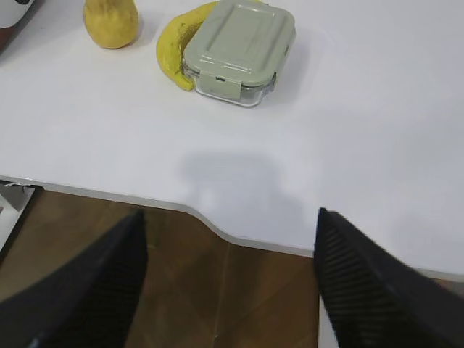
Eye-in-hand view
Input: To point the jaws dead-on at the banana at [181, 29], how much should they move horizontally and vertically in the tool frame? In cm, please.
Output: 5 centimetres to the left and 4 centimetres up
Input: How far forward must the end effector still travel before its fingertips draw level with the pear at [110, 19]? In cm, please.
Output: approx. 36 centimetres
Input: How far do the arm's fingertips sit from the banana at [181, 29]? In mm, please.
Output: approx. 371 millimetres
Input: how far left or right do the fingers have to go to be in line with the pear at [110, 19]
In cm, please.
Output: 13 centimetres to the left
